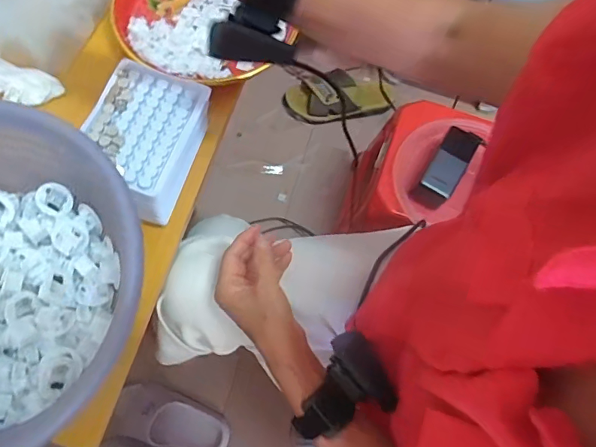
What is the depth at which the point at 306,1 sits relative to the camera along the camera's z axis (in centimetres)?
34.5

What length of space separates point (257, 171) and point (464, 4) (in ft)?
2.425

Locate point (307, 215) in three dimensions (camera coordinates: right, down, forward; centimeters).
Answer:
(1.7, -1.7, 103.0)

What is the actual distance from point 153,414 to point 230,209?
45.4 cm

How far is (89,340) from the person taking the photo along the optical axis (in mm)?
355

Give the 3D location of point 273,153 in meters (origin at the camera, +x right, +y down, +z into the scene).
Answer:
(-0.064, -0.175, 1.125)

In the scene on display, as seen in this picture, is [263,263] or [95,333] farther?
[263,263]

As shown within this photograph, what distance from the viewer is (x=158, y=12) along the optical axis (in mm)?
557

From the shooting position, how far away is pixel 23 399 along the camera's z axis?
334mm

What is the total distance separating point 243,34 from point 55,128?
175 millimetres

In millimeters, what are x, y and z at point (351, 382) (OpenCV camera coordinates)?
(45, 138, 394)

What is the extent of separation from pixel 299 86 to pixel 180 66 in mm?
625

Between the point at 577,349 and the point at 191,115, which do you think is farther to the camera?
the point at 191,115

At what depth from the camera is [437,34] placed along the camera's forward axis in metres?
0.357

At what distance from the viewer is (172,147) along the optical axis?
0.421m

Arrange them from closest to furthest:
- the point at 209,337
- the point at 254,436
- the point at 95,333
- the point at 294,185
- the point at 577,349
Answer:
the point at 577,349 → the point at 95,333 → the point at 209,337 → the point at 254,436 → the point at 294,185

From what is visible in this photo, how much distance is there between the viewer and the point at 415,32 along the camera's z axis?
14.11 inches

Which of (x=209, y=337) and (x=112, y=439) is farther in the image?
(x=112, y=439)

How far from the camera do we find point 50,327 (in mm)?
356

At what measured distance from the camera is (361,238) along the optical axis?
1.771 ft

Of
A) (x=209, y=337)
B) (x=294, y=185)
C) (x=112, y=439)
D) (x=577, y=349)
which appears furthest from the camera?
(x=294, y=185)

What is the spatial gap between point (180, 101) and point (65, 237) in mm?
171

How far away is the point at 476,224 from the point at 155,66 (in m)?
0.391
